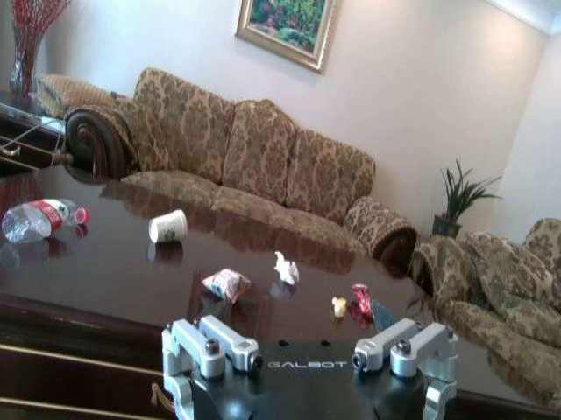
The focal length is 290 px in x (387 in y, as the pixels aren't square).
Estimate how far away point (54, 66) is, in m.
2.319
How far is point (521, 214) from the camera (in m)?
2.925
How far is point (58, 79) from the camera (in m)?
1.972
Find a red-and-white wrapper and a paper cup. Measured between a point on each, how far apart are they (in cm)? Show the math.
Red-and-white wrapper: pixel (229, 284), depth ≈ 70.7 cm
Paper cup: pixel (166, 227), depth ≈ 87.5 cm
Offset across the image ≈ 24.5 cm
Depth offset = 87.5 − 70.7 = 16.8 cm
Straight-line distance = √(offset across the image² + depth offset²) = √(24.5² + 16.8²) = 29.7 cm
